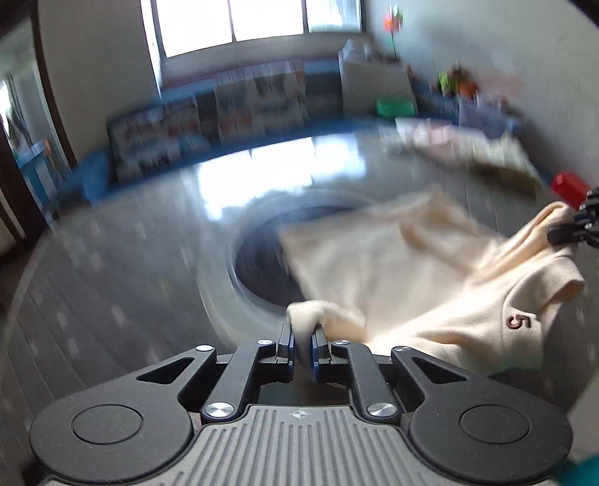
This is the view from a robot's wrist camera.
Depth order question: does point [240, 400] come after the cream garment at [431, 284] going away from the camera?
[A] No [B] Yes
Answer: A
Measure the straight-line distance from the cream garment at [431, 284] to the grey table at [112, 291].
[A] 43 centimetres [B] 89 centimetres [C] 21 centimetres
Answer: A
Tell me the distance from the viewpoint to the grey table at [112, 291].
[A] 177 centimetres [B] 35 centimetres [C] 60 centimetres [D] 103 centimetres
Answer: B
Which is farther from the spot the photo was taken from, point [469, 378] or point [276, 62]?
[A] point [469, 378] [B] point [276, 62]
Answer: B
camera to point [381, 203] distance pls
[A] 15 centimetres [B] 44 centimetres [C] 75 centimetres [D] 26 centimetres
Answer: B
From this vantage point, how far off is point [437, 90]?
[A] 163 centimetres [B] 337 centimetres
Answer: A
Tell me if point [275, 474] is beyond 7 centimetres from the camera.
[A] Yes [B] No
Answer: B
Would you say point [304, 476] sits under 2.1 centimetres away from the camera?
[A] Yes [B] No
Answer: B
